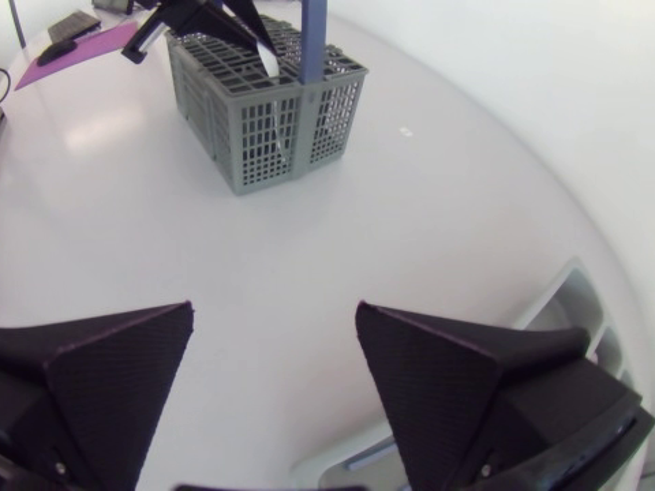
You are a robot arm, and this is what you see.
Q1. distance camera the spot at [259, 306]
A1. 24.7 centimeters

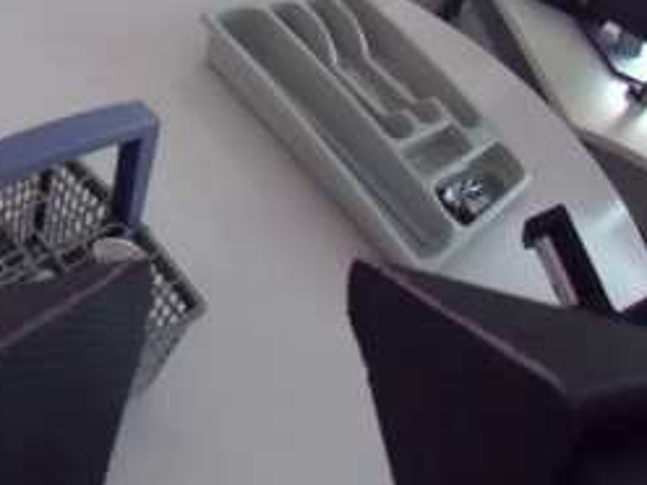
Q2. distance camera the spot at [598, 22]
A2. 137.1 centimeters

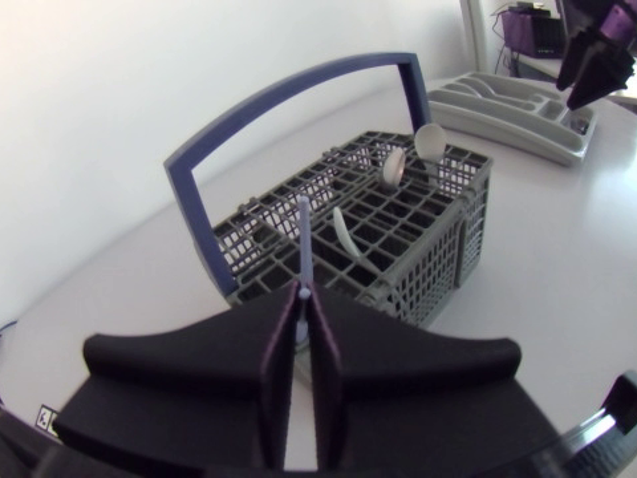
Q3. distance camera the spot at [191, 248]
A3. 44.0 centimeters

